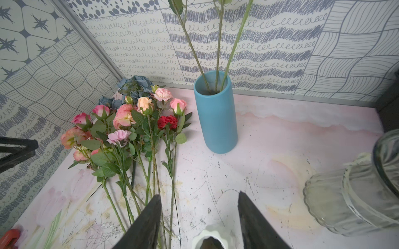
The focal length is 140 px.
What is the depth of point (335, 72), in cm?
37.8
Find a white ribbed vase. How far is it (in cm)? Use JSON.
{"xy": [213, 234], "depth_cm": 17.2}
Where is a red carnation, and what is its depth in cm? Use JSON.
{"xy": [167, 121], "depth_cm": 44.6}
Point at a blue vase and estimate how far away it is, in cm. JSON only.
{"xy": [215, 116], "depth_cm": 27.7}
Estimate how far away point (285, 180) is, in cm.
33.9
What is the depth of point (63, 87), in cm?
55.0
